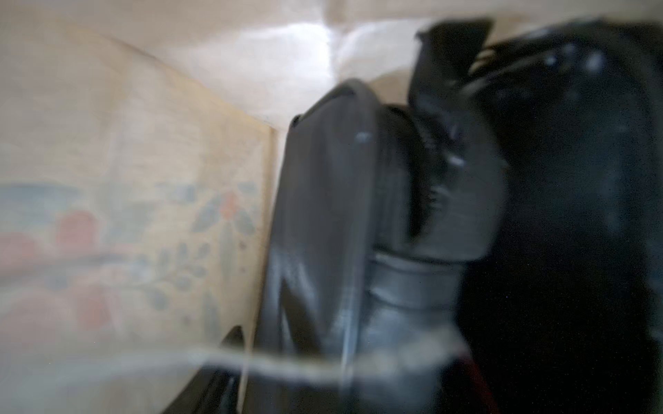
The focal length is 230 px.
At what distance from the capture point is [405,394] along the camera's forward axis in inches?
2.51

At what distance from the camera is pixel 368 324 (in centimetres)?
7.4

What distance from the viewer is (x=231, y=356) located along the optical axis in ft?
0.251

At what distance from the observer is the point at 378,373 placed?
6.8 centimetres

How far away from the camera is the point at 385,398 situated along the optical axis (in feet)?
0.205

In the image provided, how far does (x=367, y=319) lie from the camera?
0.074m
